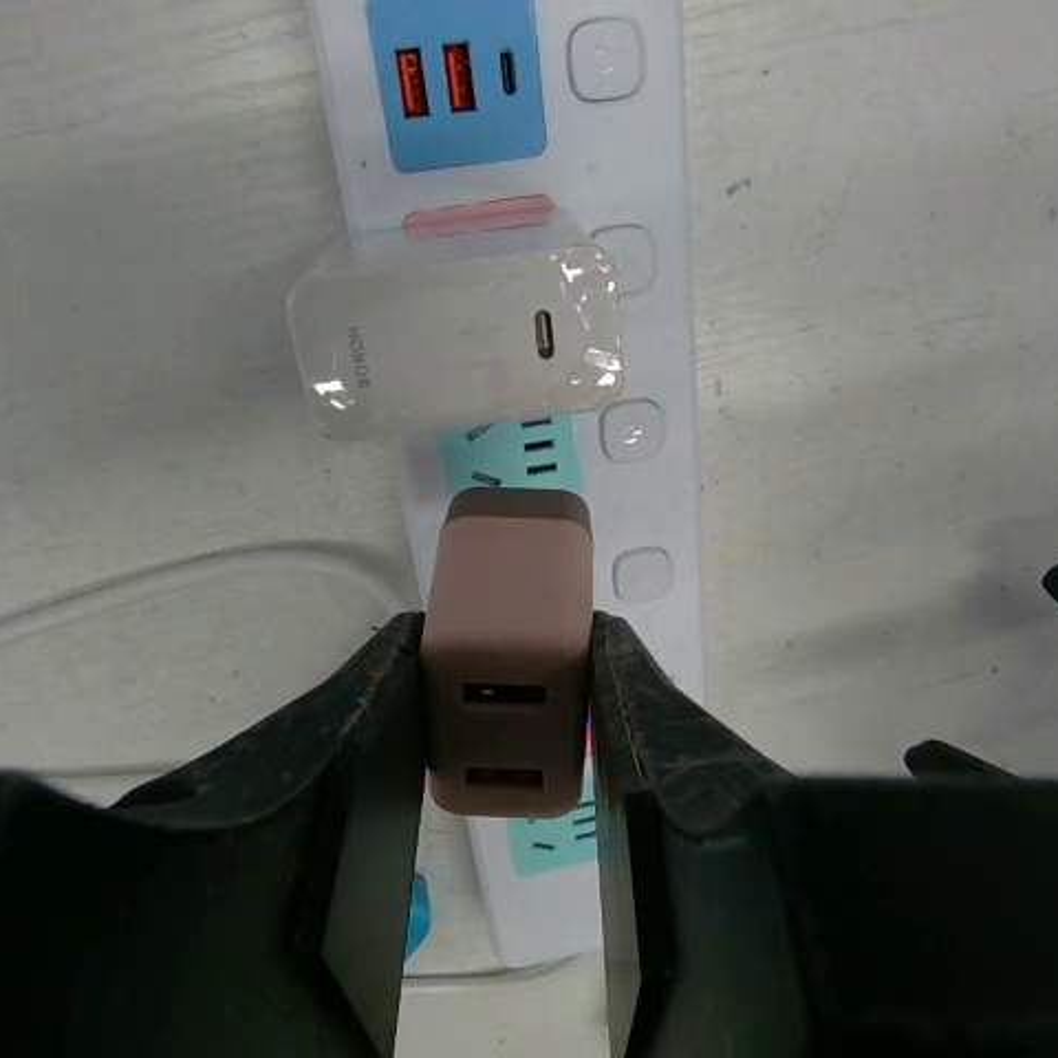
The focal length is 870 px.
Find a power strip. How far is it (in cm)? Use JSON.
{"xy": [459, 100], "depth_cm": 18.1}
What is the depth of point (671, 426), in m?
0.221
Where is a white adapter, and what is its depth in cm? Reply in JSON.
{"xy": [435, 329], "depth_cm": 14.5}
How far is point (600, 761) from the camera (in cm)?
8.4
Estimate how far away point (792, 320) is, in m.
0.246
